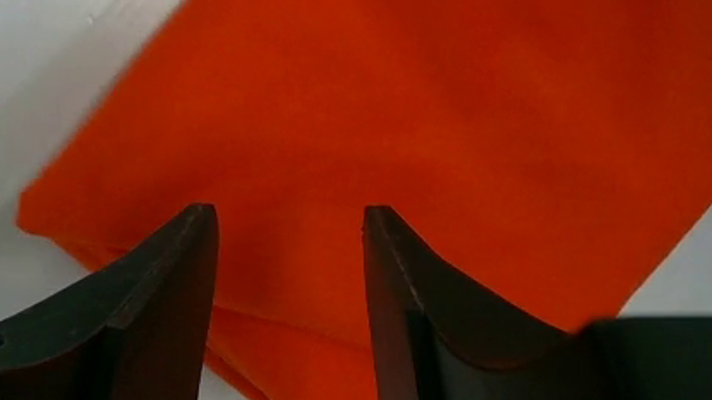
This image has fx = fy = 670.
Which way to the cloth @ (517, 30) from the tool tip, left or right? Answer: right
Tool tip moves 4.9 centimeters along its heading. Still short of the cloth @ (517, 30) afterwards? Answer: yes
